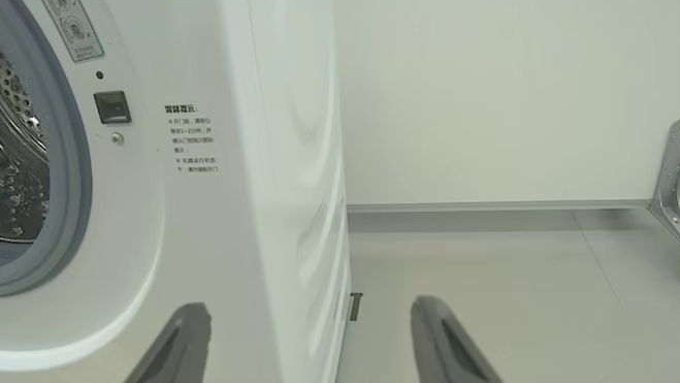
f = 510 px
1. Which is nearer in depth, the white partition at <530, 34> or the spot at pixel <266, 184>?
The spot at pixel <266, 184>
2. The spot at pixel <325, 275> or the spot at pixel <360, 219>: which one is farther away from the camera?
The spot at pixel <360, 219>
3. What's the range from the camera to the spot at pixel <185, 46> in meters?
Roughly 0.304 meters
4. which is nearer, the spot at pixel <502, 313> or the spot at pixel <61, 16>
The spot at pixel <61, 16>
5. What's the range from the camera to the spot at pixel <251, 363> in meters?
Roughly 0.414 meters
